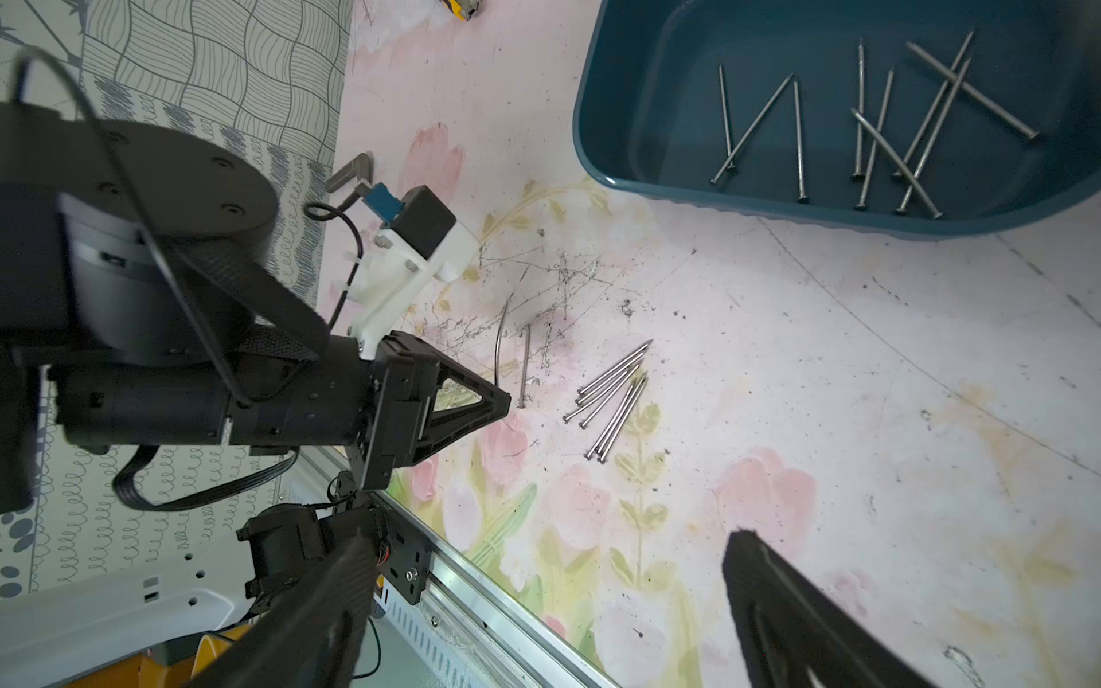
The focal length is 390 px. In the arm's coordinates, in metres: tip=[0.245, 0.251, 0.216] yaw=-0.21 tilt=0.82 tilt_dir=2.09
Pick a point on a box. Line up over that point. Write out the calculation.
Box: pixel (601, 142)
Where the gripper would land: (723, 446)
Offset right in the picture ≈ -0.063 m
Offset up in the picture ≈ 0.200 m
Picture right, in the arm's axes = (cos(yaw), sin(yaw)) = (cos(-0.21), sin(-0.21)) = (0.978, -0.208)
Picture up, in the arm's axes = (-sin(yaw), cos(yaw)) = (0.208, 0.978)
Move = offset right × picture right + offset up × picture up = -0.063 × (0.978, -0.208) + 0.200 × (0.208, 0.978) = (-0.020, 0.209) m
New position = tip + move = (0.245, 0.251) + (-0.020, 0.209) = (0.225, 0.460) m
Length of the move = √((-0.020)² + 0.209²) = 0.210 m
Already lined up (within 0.02 m)? 0.210 ≥ 0.02, so no
